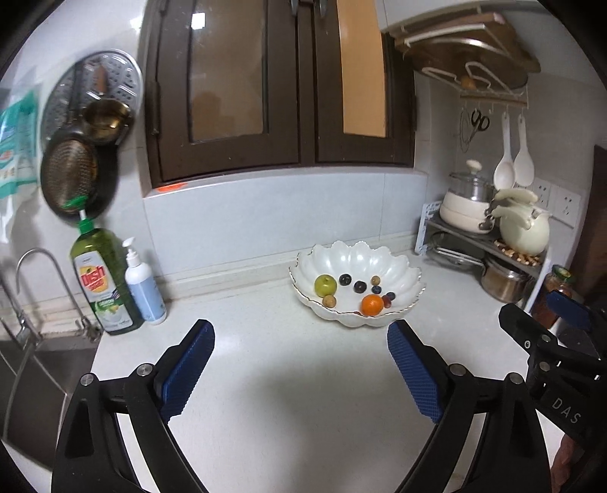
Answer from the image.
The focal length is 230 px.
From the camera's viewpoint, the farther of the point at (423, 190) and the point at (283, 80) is the point at (423, 190).
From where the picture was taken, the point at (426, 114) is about 55.1 centimeters away.
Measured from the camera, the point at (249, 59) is 39.8 centimeters away.
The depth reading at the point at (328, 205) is 55.9 centimeters.
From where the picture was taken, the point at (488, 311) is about 41.8 centimeters away.
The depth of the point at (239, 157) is 49.8 centimeters.
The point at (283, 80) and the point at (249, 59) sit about 10.5 centimeters from each other.
